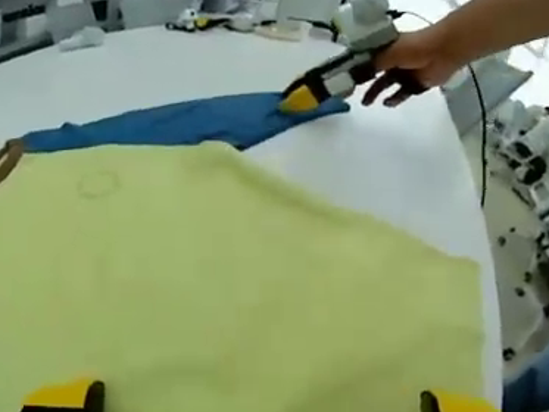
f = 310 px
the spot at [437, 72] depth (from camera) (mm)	314
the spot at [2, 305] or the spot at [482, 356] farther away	spot at [482, 356]
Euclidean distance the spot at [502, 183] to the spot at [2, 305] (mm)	3733
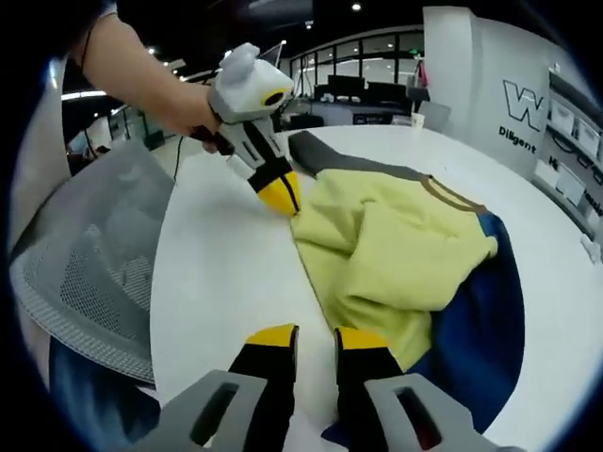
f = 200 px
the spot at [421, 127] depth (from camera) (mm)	811
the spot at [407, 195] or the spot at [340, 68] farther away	spot at [340, 68]
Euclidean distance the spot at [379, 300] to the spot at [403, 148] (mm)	521
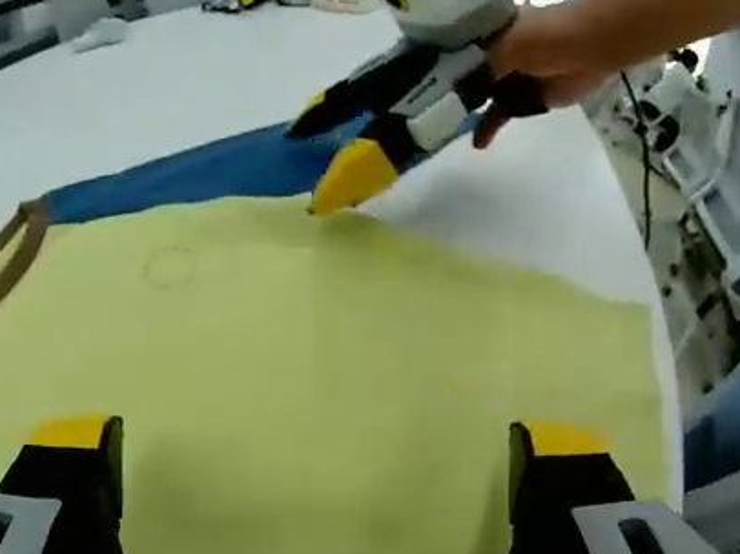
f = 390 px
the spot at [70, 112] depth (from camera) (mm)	316
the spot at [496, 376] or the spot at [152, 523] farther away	spot at [496, 376]
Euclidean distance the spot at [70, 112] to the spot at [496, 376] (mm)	488
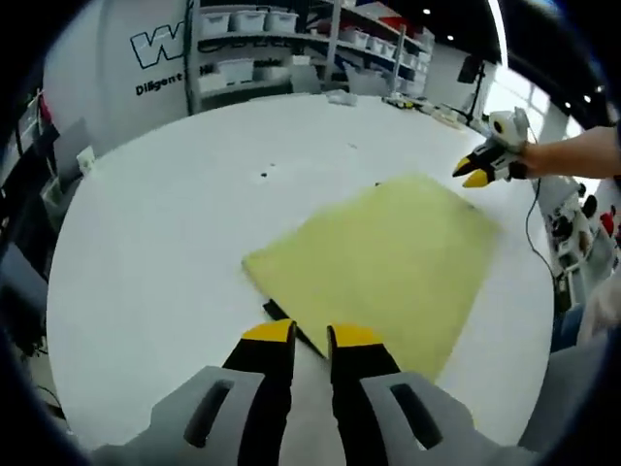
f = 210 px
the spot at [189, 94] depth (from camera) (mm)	1530
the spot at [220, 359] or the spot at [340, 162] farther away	spot at [340, 162]
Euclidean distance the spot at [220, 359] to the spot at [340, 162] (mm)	359
